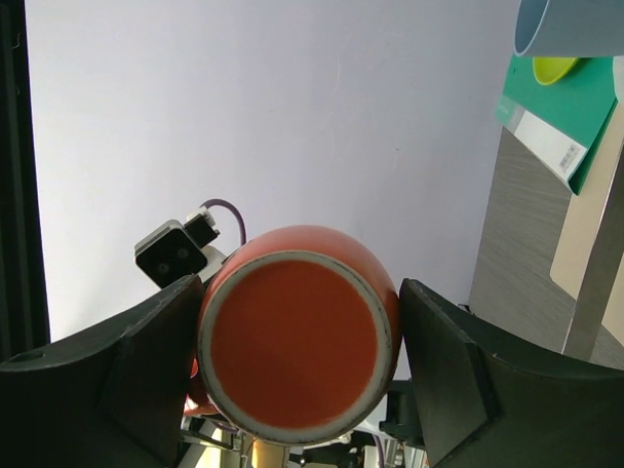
(1) Can you measure the spot at (50, 204) to the spot at (270, 143)?
A. 52 centimetres
B. 32 centimetres
C. 19 centimetres
D. 12 centimetres
Solution: A
(2) The spot at (33, 32) from the spot at (171, 262), distance?
A. 79 centimetres
B. 23 centimetres
C. 12 centimetres
D. 43 centimetres
Solution: A
(3) i need the depth for the spot at (50, 204)
A. 88 centimetres
B. 59 centimetres
Solution: A
(4) How far is the spot at (143, 260) to the spot at (356, 50)?
A. 12 centimetres
B. 58 centimetres
C. 21 centimetres
D. 35 centimetres
Solution: B
(5) What's the camera depth reading for the spot at (171, 262)?
A. 49 centimetres
B. 30 centimetres
Solution: B
(6) How far away does the spot at (356, 50) sit from the point where this was shot?
A. 71 centimetres
B. 174 centimetres
C. 111 centimetres
D. 273 centimetres
Solution: A
